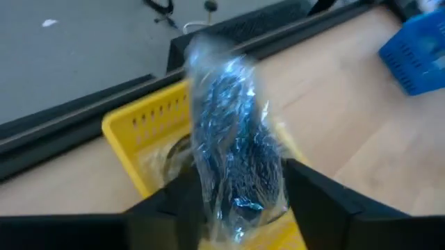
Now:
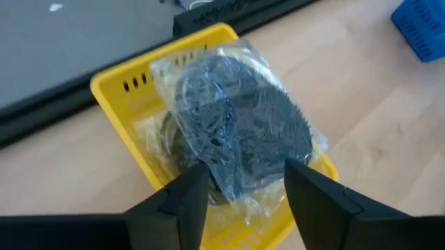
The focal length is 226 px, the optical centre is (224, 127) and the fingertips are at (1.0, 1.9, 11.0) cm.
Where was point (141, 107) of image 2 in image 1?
[147, 140]
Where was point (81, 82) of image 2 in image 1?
[84, 118]
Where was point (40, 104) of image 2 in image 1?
[40, 142]
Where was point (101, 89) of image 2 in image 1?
[111, 127]
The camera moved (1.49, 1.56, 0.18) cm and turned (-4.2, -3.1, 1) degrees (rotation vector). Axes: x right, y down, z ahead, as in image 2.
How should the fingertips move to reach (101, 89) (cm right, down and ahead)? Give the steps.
In image 1: (111, 127)
Lens distortion: small
With the camera's turn undone = (111, 127) rotated by (4.2, 3.1, -1) degrees = (126, 112)
Disparity in x = 126 - 101 = 25 px
Pixels from centre = 126 - 224 = -98 px
Depth = (focal length · move right - pixels from centre · move ahead) / disparity = (226 · 1.49 - (-98) · 0.18) / 25 = (336.74 - (-17.64)) / 25 = 354.38 / 25 = 14.2 cm
Right of the camera = (x - centre x) · depth / focal length = (101 - 224) · 14.2 / 226 = -7.7 cm
Down from the camera = (y - centre y) · depth / focal length = (89 - 127) · 14.2 / 226 = -2.4 cm
From the fingertips = (right, down, depth) - fingertips = (-7.7, -2.4, 14.2) - (1.0, 1.9, 11.0) = (-8.7, -4.3, 3.2) cm
Is that point where the fingertips would close? no
